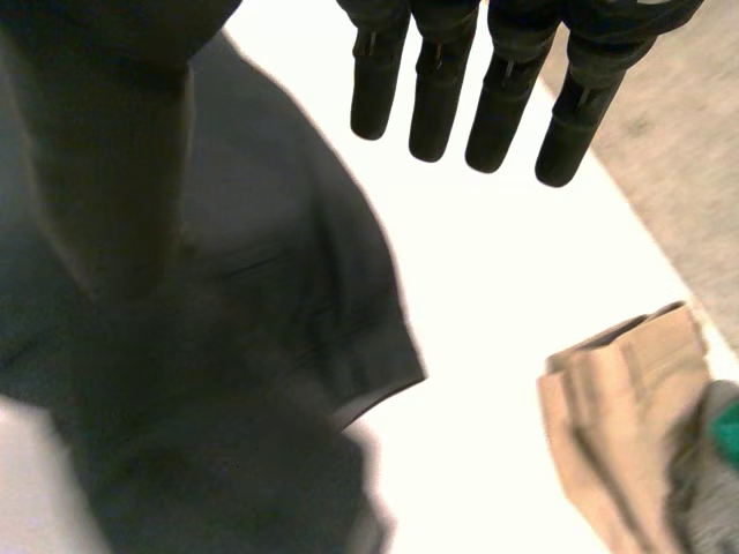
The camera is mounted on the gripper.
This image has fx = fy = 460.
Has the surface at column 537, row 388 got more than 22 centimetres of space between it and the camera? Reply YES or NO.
YES
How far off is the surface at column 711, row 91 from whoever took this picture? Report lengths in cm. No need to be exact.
57 centimetres
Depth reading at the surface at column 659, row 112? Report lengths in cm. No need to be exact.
62 centimetres
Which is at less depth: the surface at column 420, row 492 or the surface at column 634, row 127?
the surface at column 420, row 492
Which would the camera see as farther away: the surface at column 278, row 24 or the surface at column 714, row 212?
the surface at column 714, row 212
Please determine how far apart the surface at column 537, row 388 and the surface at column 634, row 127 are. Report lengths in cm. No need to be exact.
47 centimetres
